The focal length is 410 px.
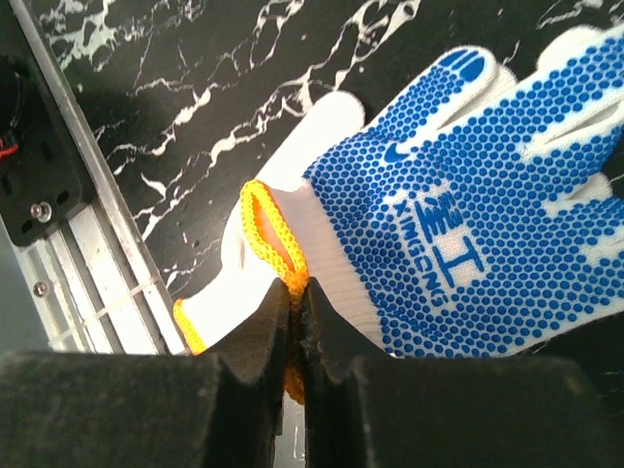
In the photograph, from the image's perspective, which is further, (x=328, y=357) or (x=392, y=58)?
(x=392, y=58)

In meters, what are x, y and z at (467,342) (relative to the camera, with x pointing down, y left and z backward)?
(0.046, -0.065, -0.171)

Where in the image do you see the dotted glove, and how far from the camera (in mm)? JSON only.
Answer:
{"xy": [460, 240], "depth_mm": 179}

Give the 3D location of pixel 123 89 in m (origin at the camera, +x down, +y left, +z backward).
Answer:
(-0.094, 0.123, -0.260)

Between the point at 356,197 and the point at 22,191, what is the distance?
0.23 metres

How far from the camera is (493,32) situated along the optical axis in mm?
197

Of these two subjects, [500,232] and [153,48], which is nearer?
[500,232]

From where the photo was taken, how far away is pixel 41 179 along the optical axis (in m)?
0.26

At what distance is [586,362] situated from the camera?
0.18 meters

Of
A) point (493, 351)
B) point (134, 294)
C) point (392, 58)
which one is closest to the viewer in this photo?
point (493, 351)

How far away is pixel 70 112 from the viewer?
0.889 ft

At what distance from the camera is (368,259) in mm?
181

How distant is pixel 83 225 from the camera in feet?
0.86

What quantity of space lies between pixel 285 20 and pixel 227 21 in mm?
37

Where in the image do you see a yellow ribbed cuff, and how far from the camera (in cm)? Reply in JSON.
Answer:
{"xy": [269, 224], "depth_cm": 14.1}

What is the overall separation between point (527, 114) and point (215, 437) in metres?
0.19

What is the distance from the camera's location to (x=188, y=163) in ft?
0.80

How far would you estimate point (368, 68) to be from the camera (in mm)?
214

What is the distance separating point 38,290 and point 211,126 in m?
0.16
